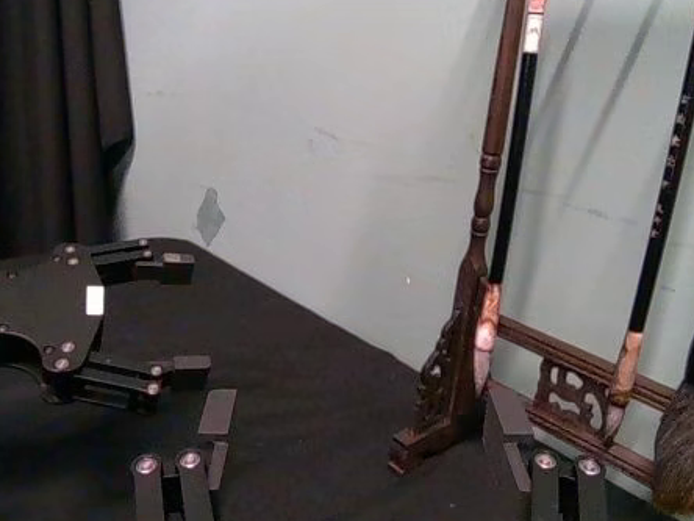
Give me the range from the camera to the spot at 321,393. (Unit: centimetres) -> In this image, the depth of the spot at 321,393 is roughly 49.3 centimetres.
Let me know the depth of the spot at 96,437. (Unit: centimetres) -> The z-distance from the camera to the spot at 96,437 is 41.7 centimetres.
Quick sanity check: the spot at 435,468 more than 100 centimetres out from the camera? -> nope
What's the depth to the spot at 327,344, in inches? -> The range from the camera to the spot at 327,344 is 22.4 inches.
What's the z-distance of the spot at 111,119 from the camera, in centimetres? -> The camera sees the spot at 111,119 at a depth of 88.3 centimetres.
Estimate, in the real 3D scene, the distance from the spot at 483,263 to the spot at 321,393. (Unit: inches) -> The estimated distance from the spot at 321,393 to the spot at 483,263 is 7.1 inches.
